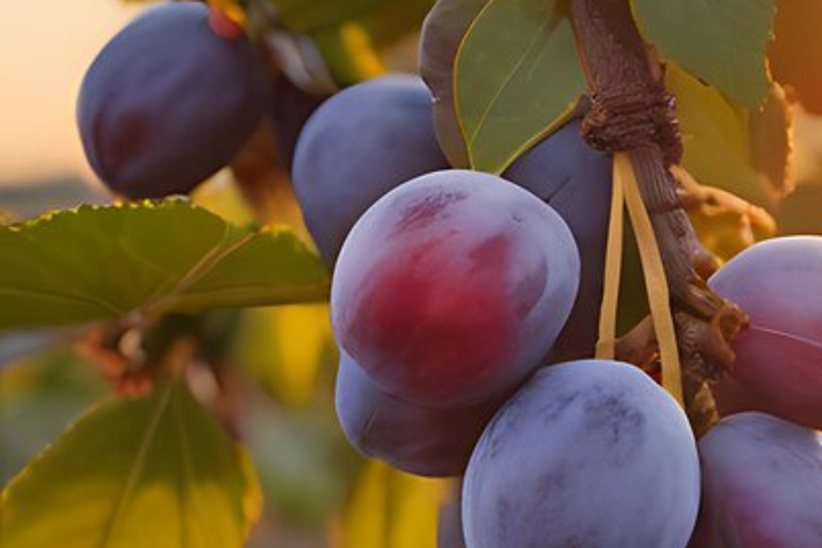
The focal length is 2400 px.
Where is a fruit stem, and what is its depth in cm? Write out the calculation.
Location: (612, 270)
Endpoints: (606, 360), (618, 158)
Size in the image = √((618 - 606)² + (360 - 158)²) = 202 px
True size ≈ 3.1 cm
Distance from the camera = focal length × true size / size in the image = 2400 × 3.1 / 202 = 36.8 cm
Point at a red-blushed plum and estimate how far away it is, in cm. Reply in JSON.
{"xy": [579, 497], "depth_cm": 35.1}
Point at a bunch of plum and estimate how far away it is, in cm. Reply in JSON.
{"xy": [598, 497], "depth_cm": 34.9}
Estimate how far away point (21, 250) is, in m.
0.385
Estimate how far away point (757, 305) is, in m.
0.375
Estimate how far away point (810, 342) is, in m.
0.372
